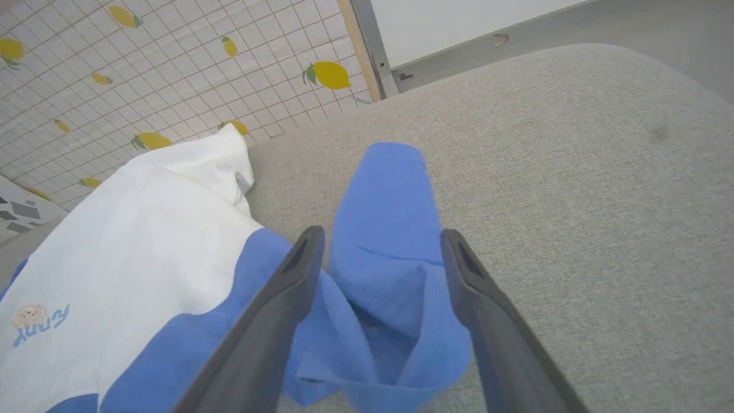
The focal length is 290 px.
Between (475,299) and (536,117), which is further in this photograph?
(536,117)

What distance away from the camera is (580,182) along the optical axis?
8.16 inches

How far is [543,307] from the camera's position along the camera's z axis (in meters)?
0.166

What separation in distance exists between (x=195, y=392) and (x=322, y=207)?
0.208 meters

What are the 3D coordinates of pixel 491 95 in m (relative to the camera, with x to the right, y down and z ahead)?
(0.127, -0.112, 0.296)

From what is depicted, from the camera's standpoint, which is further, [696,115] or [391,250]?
[696,115]

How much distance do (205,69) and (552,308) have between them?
895mm

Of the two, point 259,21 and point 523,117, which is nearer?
point 523,117

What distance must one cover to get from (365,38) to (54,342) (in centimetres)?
91.2

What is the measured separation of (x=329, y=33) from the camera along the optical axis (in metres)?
0.717

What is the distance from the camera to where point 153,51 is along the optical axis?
717 millimetres

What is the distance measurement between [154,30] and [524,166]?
2.826 ft

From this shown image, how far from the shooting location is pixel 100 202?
0.310 metres

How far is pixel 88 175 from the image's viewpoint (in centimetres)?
98.6

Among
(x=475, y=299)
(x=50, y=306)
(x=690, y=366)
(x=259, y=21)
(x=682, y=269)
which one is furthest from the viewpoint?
(x=259, y=21)

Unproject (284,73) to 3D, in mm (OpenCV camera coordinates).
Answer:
(-217, -353, 785)

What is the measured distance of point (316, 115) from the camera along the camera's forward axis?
881 millimetres

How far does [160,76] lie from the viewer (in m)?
0.762

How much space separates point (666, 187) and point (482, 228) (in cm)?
12.4

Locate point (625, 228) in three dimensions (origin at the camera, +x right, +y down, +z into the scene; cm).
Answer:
(16.3, 1.4, 18.0)

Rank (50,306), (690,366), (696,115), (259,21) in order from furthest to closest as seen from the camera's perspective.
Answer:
(259,21), (50,306), (696,115), (690,366)

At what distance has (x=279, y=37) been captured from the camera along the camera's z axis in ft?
2.350

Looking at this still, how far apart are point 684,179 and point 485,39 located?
0.924 m
